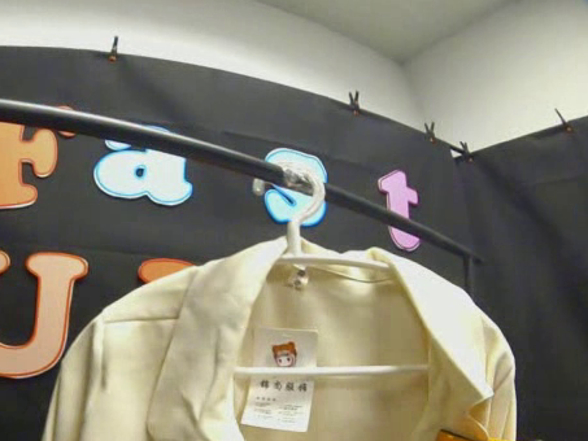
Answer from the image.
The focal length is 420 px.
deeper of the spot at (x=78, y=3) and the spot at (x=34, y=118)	the spot at (x=78, y=3)
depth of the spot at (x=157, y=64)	45.4 inches
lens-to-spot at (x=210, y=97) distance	45.5 inches
